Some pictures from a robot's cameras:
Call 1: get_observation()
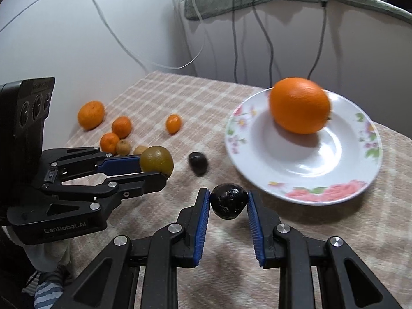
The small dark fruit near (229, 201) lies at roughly 11.3 cm from the camera.
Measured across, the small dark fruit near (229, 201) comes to 2.4 cm.
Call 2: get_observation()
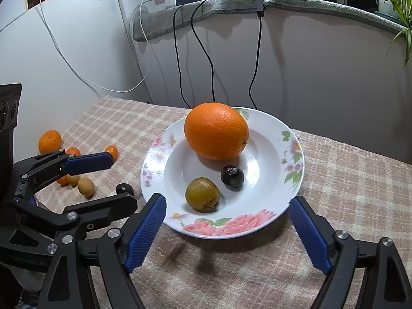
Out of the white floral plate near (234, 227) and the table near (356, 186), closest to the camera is the white floral plate.
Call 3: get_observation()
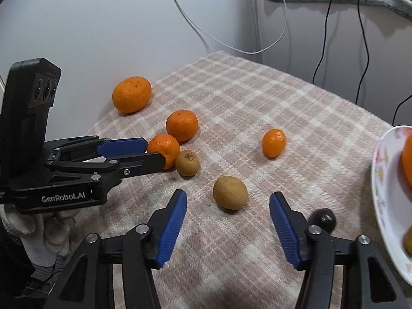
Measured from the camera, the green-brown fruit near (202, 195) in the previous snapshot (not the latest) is 15.8 cm away.
